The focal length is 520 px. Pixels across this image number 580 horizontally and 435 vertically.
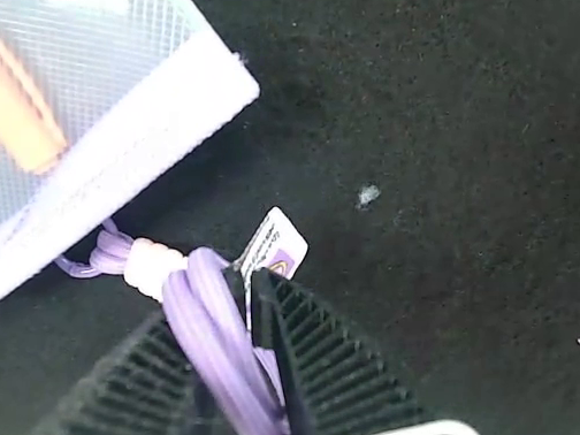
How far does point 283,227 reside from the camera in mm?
173

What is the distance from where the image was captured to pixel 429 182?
0.172 metres

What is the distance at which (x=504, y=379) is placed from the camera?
20.1cm

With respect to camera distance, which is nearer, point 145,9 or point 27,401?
point 145,9

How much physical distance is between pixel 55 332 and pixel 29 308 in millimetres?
12

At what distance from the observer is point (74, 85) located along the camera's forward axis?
15.3 centimetres

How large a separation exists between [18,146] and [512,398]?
19.7 cm

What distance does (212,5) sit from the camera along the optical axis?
0.149 meters

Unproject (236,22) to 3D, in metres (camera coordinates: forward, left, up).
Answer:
(0.151, 0.015, 0.056)

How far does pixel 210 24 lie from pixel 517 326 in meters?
0.150

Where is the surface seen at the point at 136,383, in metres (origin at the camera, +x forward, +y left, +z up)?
(0.094, 0.028, -0.030)

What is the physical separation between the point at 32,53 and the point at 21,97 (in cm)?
1.3

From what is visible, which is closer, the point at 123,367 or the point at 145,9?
the point at 123,367

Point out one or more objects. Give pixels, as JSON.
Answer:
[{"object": "purple pull cord", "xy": [218, 327]}]

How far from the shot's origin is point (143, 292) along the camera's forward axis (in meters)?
0.177

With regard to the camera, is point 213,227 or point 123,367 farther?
point 213,227

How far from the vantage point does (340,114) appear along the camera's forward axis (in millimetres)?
163

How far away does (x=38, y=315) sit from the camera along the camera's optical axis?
0.579 ft
